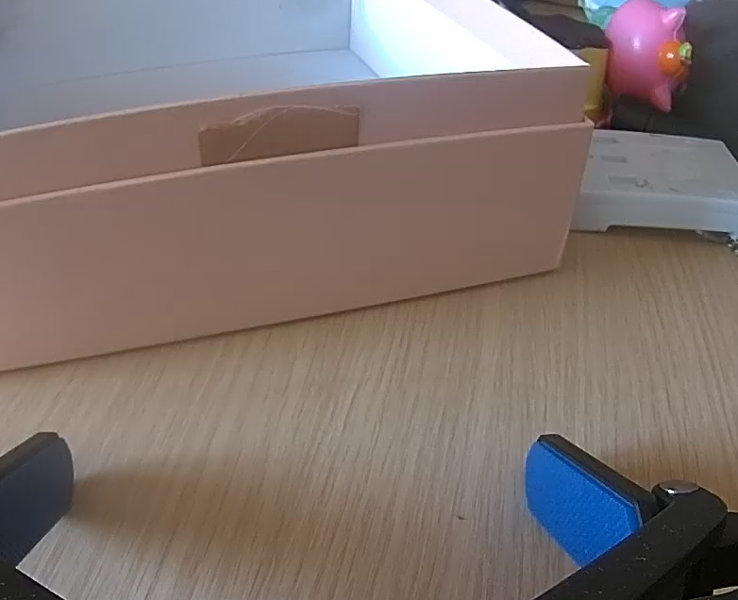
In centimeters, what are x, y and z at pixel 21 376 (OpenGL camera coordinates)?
(-9.0, -2.1, -16.8)

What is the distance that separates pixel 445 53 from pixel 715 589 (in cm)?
21.3

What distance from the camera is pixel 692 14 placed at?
0.914ft

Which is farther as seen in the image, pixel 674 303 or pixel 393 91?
pixel 674 303

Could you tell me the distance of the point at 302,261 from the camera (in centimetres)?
17.8

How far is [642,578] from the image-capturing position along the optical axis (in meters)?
0.075

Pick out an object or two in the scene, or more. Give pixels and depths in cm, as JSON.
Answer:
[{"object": "empty pink box", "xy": [201, 238], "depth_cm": 16.4}, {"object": "pink pig toy", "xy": [645, 40], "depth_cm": 26.5}, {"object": "grey flat case", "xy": [663, 186], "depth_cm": 22.5}]

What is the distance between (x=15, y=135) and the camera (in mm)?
132

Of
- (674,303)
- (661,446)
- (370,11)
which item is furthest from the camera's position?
(370,11)

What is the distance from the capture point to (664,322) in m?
0.202

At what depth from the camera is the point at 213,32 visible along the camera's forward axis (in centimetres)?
31.4

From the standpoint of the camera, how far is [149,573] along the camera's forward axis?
0.131 m

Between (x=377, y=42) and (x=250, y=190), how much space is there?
17.6cm

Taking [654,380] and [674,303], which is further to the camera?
[674,303]

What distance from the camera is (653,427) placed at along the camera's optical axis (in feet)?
0.560

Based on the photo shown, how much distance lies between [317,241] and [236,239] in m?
0.021

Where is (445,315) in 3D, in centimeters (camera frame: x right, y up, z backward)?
(2.2, -0.4, -19.8)

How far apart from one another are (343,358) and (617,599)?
0.388 feet
